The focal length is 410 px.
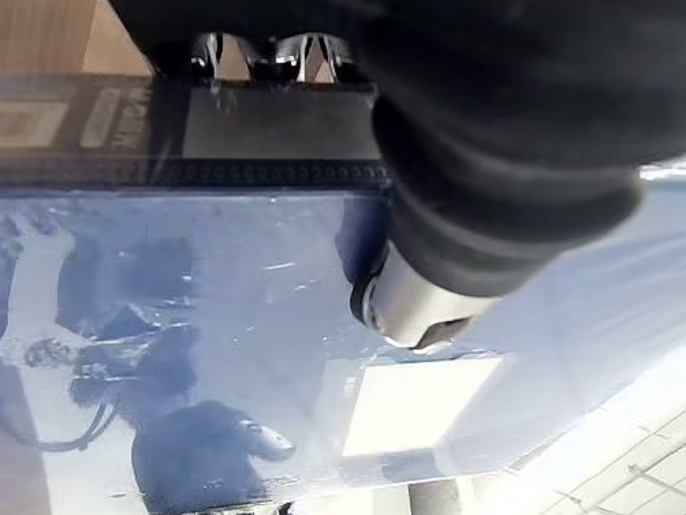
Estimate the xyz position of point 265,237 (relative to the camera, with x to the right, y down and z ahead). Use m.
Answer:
(-0.016, -0.004, 0.088)

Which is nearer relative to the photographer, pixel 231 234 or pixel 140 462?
pixel 231 234

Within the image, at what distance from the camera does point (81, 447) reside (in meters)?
0.161

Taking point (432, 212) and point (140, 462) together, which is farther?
point (140, 462)

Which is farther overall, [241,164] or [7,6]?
[7,6]

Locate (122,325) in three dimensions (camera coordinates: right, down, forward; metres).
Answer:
(-0.056, 0.017, 0.104)

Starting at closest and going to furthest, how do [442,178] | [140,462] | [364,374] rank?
[442,178]
[364,374]
[140,462]

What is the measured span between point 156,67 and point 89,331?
0.067 m

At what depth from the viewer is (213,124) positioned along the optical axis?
9.0cm

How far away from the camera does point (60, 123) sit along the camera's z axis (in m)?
0.086

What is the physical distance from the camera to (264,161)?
8.4 centimetres

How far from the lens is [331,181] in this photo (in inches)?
3.24

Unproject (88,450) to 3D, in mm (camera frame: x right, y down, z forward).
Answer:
(-101, 76, 164)

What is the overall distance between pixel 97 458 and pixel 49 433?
3.1 cm

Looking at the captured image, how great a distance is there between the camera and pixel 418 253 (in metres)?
0.075

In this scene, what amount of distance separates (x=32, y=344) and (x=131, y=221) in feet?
0.183

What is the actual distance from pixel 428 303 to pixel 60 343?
9.4 centimetres

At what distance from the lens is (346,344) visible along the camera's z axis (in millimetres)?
127

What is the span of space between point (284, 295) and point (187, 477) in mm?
152

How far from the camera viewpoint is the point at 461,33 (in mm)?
47

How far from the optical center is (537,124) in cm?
4.7

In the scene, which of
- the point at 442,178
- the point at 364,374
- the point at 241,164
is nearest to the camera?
the point at 442,178

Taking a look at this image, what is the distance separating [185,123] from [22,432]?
0.429 ft
